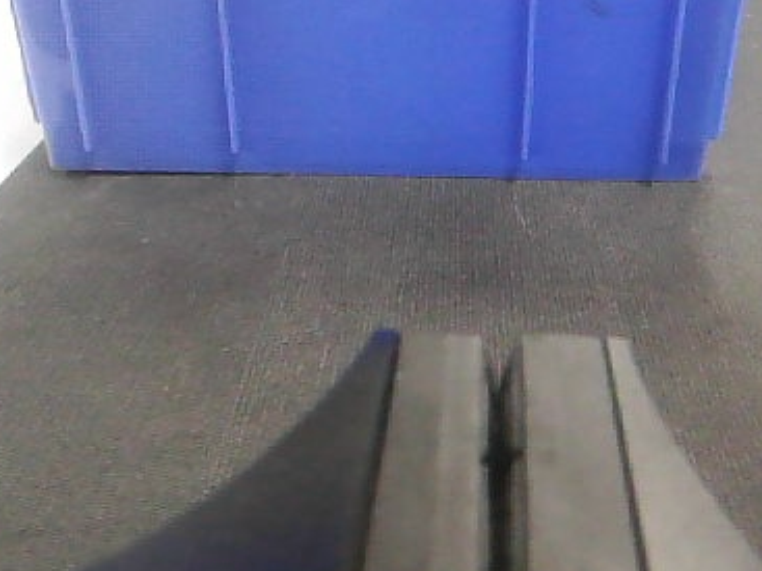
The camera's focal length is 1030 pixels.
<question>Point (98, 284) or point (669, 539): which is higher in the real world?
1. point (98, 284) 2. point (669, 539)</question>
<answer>2</answer>
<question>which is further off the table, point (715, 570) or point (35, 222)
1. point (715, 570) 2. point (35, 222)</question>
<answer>1</answer>
